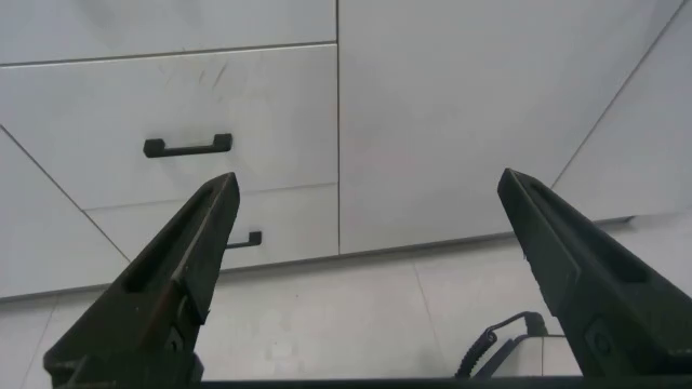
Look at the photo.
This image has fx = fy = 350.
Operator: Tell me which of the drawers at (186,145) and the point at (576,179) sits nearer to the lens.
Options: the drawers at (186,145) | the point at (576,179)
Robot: the drawers at (186,145)
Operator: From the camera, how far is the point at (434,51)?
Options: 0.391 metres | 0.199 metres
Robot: 0.391 metres
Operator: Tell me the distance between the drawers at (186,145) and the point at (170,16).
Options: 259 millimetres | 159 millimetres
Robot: 159 millimetres
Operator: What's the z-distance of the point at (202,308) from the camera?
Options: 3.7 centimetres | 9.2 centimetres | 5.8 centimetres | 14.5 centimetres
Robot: 9.2 centimetres
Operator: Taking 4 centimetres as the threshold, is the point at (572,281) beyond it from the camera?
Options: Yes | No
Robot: Yes
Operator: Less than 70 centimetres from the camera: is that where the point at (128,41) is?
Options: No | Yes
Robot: Yes
